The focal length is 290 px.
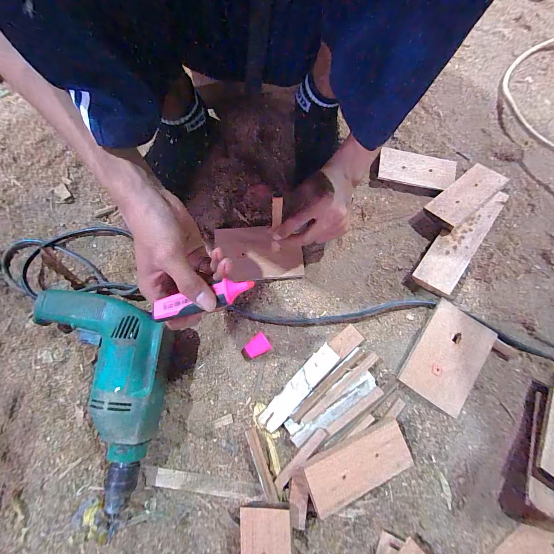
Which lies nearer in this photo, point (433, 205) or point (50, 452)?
point (50, 452)

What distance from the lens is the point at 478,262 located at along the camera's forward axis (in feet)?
1.390

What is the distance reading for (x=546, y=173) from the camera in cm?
48.4

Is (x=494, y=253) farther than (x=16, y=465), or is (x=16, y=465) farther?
(x=494, y=253)

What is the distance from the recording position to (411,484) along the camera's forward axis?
334 mm

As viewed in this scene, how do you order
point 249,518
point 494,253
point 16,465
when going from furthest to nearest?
point 494,253 > point 16,465 > point 249,518

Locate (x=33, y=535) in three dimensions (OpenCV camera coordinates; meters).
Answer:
(-0.268, 0.284, 0.319)

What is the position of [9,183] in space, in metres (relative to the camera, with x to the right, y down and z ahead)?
(-0.423, -0.147, 0.458)

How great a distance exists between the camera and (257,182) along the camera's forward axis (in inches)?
18.32

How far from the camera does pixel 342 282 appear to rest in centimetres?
42.3

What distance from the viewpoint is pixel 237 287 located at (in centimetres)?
27.3

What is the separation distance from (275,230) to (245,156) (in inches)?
7.45

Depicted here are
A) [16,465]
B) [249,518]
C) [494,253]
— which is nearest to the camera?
[249,518]

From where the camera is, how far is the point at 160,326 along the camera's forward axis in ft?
1.162

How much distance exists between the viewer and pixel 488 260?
1.389 ft

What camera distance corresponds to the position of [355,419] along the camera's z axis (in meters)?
0.357

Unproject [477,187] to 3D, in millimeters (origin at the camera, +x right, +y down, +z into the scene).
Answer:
(303, -135, 438)

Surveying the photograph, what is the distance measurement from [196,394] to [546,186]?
629 millimetres

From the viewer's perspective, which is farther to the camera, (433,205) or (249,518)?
(433,205)

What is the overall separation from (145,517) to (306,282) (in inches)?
13.30

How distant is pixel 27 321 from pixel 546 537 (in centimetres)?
66.7

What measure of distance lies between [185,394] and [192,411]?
0.023 metres

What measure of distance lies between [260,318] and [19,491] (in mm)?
341
